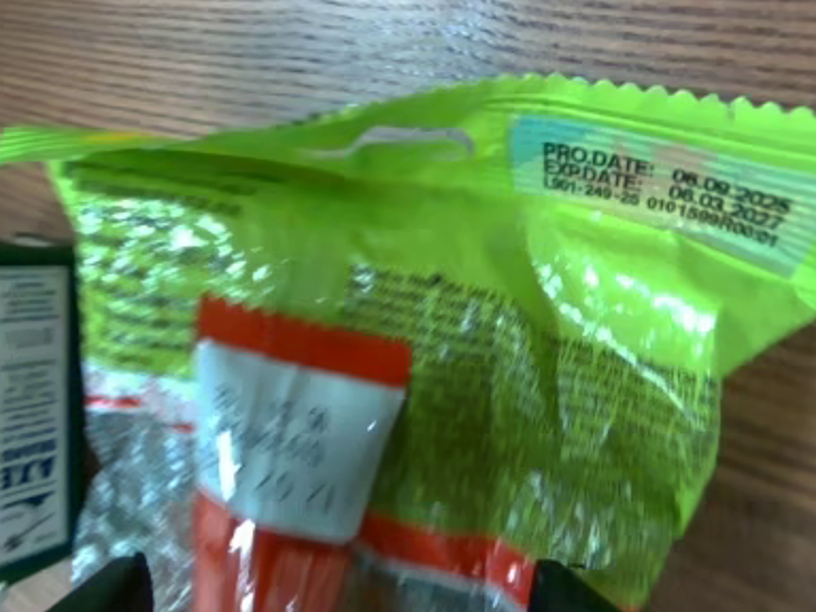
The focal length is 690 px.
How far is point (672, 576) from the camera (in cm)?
11.5
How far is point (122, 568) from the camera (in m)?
0.086
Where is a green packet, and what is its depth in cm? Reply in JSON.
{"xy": [587, 232], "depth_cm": 9.7}
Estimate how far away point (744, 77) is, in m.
0.100
